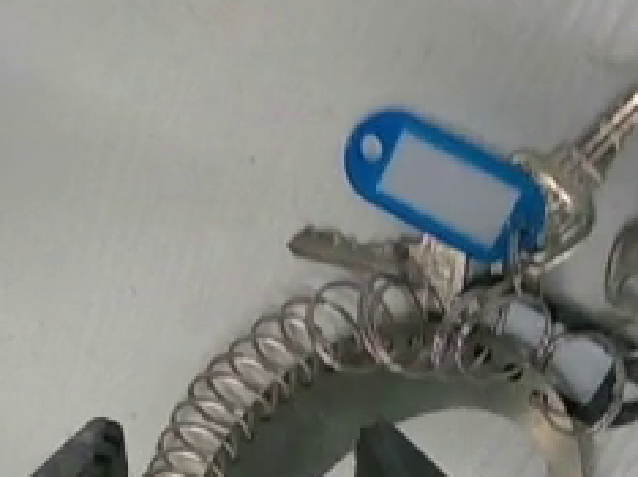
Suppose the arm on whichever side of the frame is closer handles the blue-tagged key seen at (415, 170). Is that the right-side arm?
yes
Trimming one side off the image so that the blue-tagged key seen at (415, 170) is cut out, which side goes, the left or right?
right
